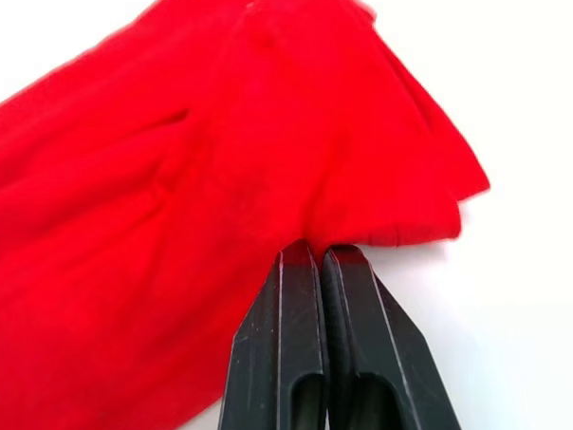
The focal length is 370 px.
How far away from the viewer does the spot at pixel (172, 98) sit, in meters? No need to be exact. The spot at pixel (172, 98) appears at a camera distance of 0.13 meters.
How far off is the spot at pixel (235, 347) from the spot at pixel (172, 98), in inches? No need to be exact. Measured in 3D, the distance from the spot at pixel (172, 98) to the spot at pixel (235, 347) is 4 inches.
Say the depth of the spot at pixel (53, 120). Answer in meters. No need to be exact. The spot at pixel (53, 120) sits 0.14 meters from the camera.
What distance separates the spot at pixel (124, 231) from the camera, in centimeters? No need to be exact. The estimated depth of the spot at pixel (124, 231) from the camera is 12 centimeters.
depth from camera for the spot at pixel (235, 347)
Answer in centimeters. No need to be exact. The estimated depth of the spot at pixel (235, 347) from the camera is 6 centimeters.
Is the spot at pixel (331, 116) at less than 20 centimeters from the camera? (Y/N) Y.
